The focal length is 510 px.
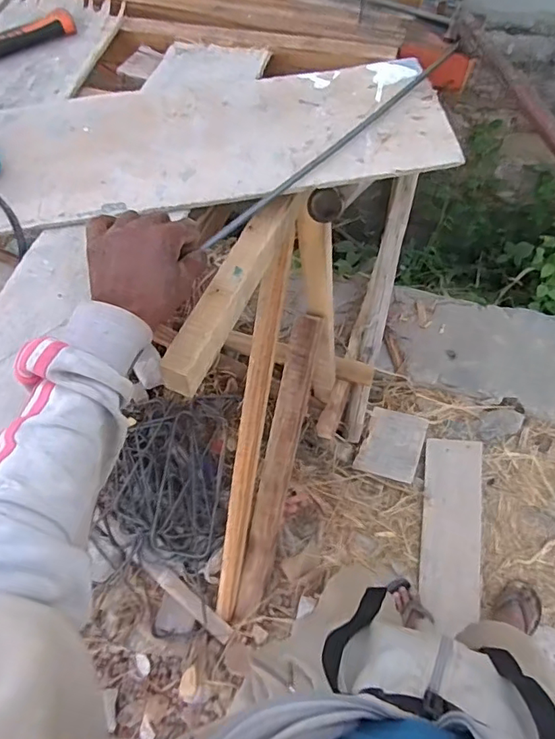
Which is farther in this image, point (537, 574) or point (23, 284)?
point (537, 574)

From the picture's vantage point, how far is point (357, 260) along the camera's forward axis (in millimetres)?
1789

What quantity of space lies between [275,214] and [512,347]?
1.23 m

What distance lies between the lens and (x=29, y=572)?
361 mm

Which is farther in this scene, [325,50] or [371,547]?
[371,547]

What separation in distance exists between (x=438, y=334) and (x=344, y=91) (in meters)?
1.10

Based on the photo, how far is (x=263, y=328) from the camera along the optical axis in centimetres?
99.6

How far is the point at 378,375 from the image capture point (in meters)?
1.58

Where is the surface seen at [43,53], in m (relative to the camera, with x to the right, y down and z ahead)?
(-0.329, -0.445, 0.722)

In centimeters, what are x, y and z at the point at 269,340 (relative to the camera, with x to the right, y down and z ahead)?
(-1.5, -5.8, 101.4)

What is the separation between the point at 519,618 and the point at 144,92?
1.36 meters

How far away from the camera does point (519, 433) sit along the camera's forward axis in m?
1.51

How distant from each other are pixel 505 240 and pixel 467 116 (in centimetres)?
55.4

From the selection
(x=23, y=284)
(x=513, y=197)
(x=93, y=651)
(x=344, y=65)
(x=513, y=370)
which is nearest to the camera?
(x=23, y=284)

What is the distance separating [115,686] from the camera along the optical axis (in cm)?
127.2

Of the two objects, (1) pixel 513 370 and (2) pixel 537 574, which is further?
(1) pixel 513 370

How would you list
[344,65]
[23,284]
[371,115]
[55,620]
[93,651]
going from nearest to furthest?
[55,620], [23,284], [371,115], [344,65], [93,651]

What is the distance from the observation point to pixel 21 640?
290 mm

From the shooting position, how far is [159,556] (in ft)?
4.34

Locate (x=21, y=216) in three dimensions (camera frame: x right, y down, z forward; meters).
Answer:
(-0.286, -0.171, 0.573)

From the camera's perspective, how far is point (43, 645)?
29.0 centimetres

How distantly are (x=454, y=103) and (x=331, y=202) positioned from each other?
4.687 ft

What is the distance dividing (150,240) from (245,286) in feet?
0.49
